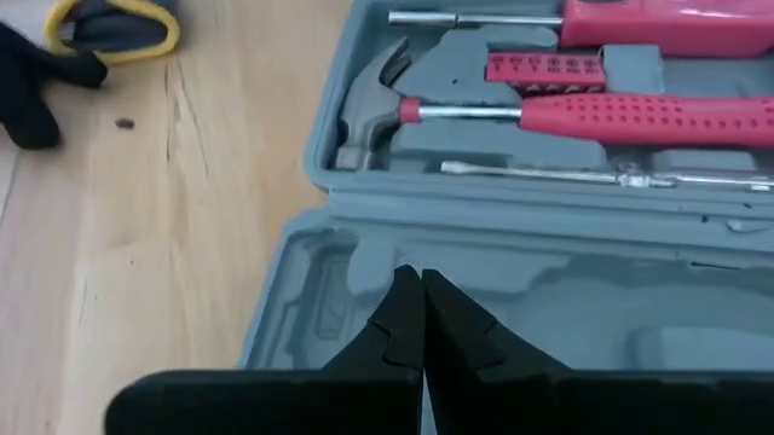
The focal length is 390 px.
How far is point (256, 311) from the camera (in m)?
0.150
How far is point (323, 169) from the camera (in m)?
0.147
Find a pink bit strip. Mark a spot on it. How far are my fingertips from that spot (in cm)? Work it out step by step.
Where the fingertips would meet: pixel (426, 289), depth ≈ 11.0 cm
Pink bit strip: pixel (544, 69), depth ≈ 17.5 cm
Forward = object depth − fingertip depth = 17.5 − 11.0 = 6.5 cm
Right of the fingertips ≈ 5.9 cm
Down from the fingertips ≈ -8.7 cm
Straight-line distance = √(forward² + right² + down²) = √(6.5² + 5.9² + (-8.7)²) = 12.4 cm
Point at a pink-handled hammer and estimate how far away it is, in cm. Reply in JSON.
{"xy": [581, 115], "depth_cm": 16.1}
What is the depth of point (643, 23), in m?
0.177
